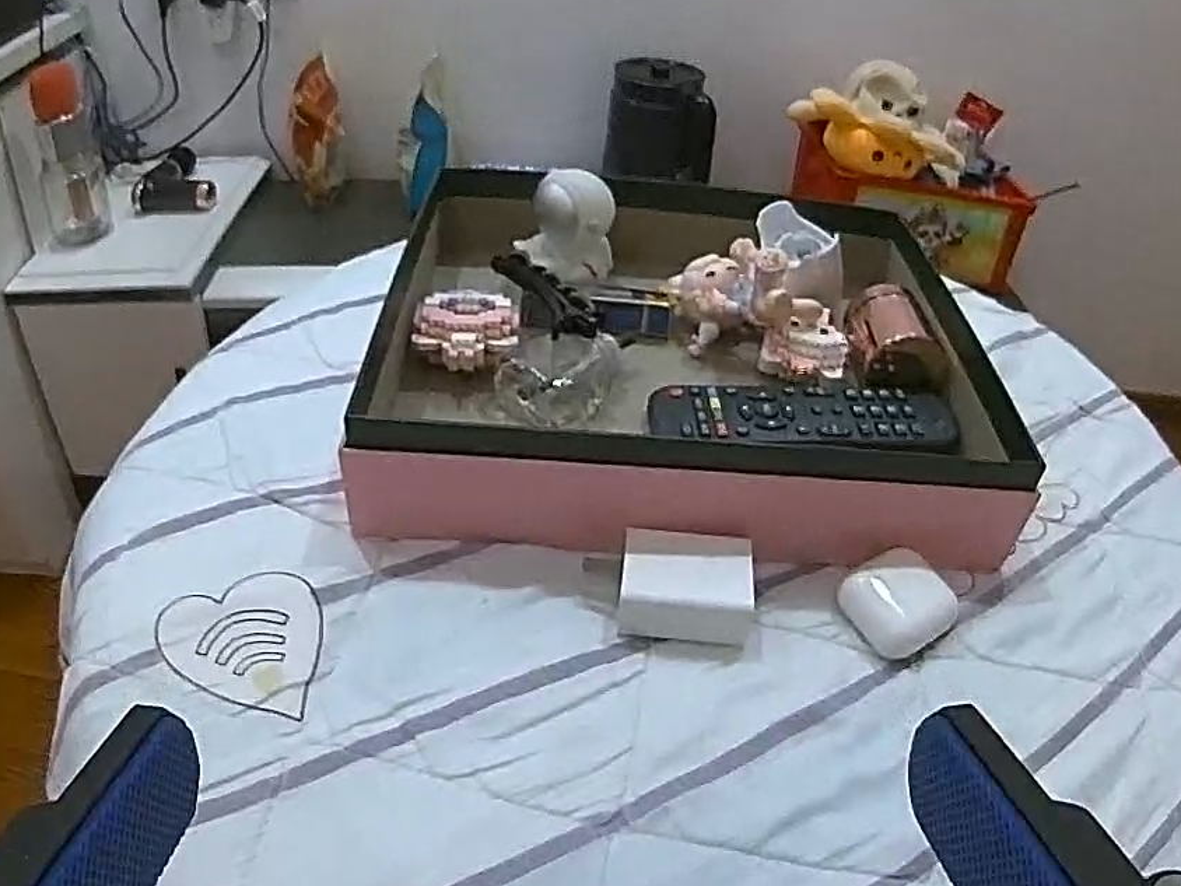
Prompt: Pulled directly away from the camera, would the kettle lead the way ahead of the copper cup?
Response: yes

Prompt: If an object at the centre and the copper cup were listed from left to right, would the copper cup be listed after or before the centre object?
Response: after

Prompt: If you stood in front of the camera looking at it, would the red toy box at (932, 202) be on your left?
Response: yes

Prompt: If this image were projected onto a thin translucent screen, which side of the pig doll would the copper cup seem to be on, left or right, to someone standing beside the projector?
Response: right

